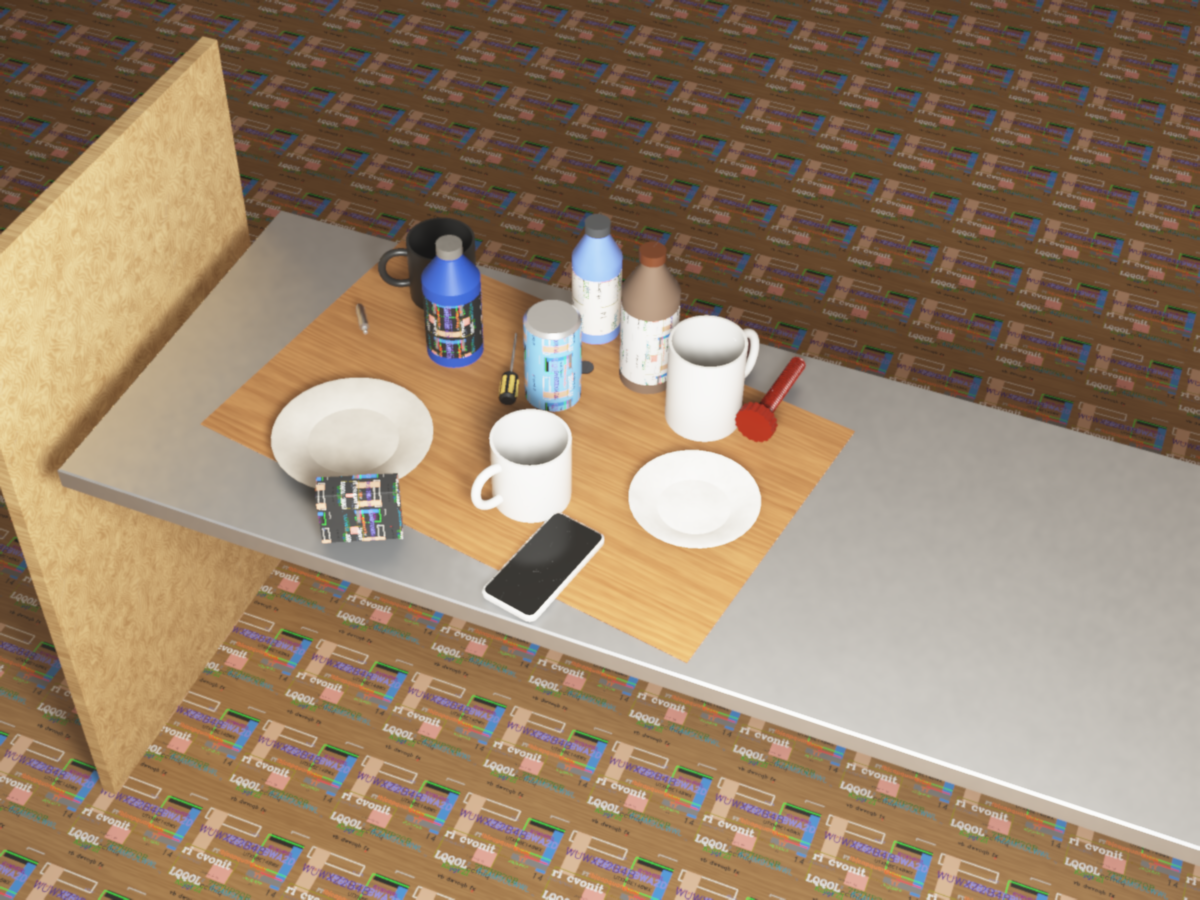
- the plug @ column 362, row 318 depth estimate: 2.1 meters
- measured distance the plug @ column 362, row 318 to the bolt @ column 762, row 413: 0.5 meters
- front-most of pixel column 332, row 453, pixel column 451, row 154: pixel column 332, row 453
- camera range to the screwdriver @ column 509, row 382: 2.1 meters
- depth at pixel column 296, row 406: 2.0 meters
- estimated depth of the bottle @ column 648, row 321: 2.0 meters
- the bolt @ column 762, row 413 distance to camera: 2.0 meters
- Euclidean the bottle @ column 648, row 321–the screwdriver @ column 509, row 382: 0.2 meters
